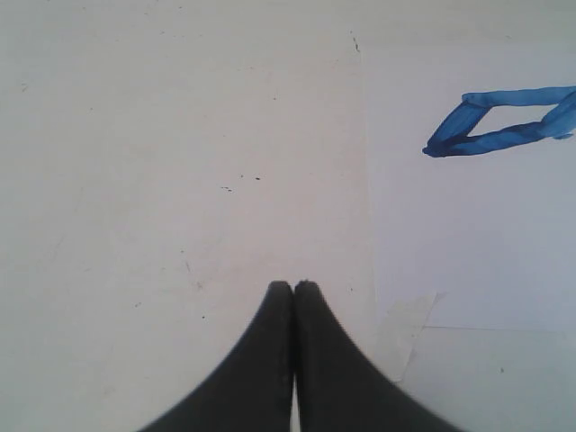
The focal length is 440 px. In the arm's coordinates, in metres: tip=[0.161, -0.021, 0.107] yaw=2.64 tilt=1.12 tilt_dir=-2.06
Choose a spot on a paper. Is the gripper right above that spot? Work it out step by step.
Paper: pixel (477, 229)
Going straight down, the gripper lands: below the image
Gap right in the image ≈ 0.117 m
Gap up in the image ≈ 0.122 m
Image right, in the arm's axes = (cos(yaw), sin(yaw)) = (cos(2.64), sin(2.64)) = (-0.877, 0.481)
Image up, in the arm's axes = (-sin(yaw), cos(yaw)) = (-0.481, -0.877)
Move = gap right × image right + gap up × image up = 0.117 × (-0.877, 0.481) + 0.122 × (-0.481, -0.877) = (-0.161, -0.051) m
Target = tip + move = (0.161, -0.021) + (-0.161, -0.051) = (0.000, -0.072) m
Distance to move = √((-0.161)² + (-0.051)²) = 0.169 m
Lined up (within 0.02 m)? 0.169 ≥ 0.02, so no
